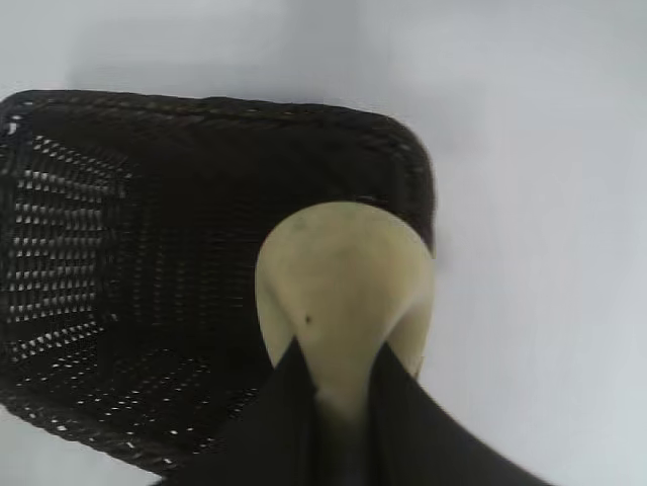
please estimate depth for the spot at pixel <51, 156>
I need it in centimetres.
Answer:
Looks like 35.3 centimetres.
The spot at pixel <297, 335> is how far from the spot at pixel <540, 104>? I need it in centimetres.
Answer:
It comes to 25.2 centimetres.
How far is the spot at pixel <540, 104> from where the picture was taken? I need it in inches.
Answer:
Around 11.9 inches.
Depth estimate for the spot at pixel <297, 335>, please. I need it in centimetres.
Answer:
The depth is 10.8 centimetres.
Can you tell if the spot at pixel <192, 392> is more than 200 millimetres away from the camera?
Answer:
yes
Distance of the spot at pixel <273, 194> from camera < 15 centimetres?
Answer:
no
